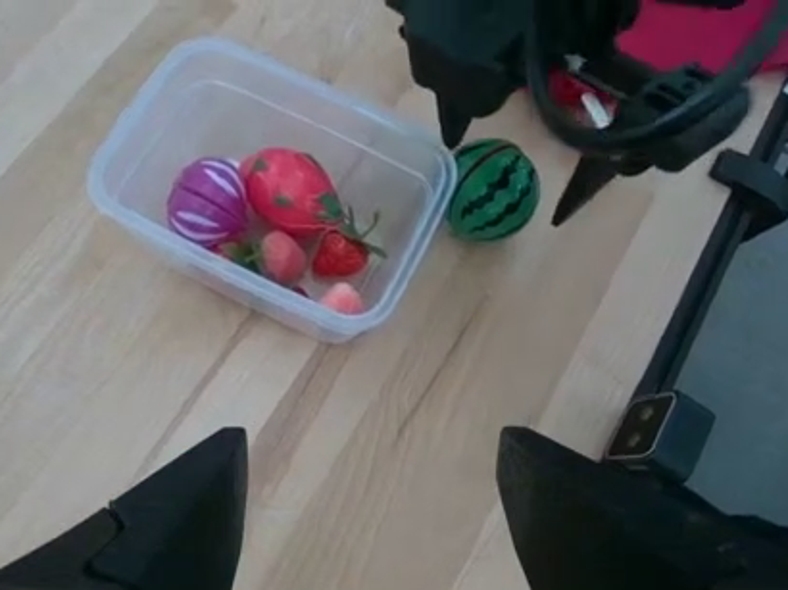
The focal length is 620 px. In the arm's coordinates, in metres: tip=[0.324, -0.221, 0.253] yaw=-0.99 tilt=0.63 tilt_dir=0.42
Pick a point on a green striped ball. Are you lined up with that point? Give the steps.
Green striped ball: pixel (494, 202)
Where the gripper would land if lowered straight down: (291, 505)
Gap right in the image ≈ 0.114 m
Gap up in the image ≈ 0.169 m
Image right, in the arm's axes = (cos(yaw), sin(yaw)) = (cos(-0.99), sin(-0.99)) = (0.549, -0.836)
Image up, in the arm's axes = (-sin(yaw), cos(yaw)) = (0.836, 0.549)
Move = gap right · image right + gap up · image up = 0.114 · (0.549, -0.836) + 0.169 · (0.836, 0.549) = (0.204, -0.003) m
Goal = tip + move = (0.324, -0.221) + (0.204, -0.003) = (0.528, -0.224) m
Length of the move = √(0.204² + (-0.003)²) = 0.204 m
Lined up (within 0.02 m)? 0.204 ≥ 0.02, so no
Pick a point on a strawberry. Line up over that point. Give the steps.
Strawberry: pixel (285, 260)
Where the gripper would land if lowered straight down: (291, 505)
Gap right in the image ≈ -0.007 m
Gap up in the image ≈ 0.141 m
Image right, in the arm's axes = (cos(yaw), sin(yaw)) = (cos(-0.99), sin(-0.99)) = (0.549, -0.836)
Image up, in the arm's axes = (-sin(yaw), cos(yaw)) = (0.836, 0.549)
Move = gap right · image right + gap up · image up = -0.007 · (0.549, -0.836) + 0.141 · (0.836, 0.549) = (0.114, 0.083) m
Goal = tip + move = (0.324, -0.221) + (0.114, 0.083) = (0.438, -0.138) m
Length of the move = √(0.114² + 0.083²) = 0.141 m
Lined up already (within 0.02 m)? 0.141 ≥ 0.02, so no
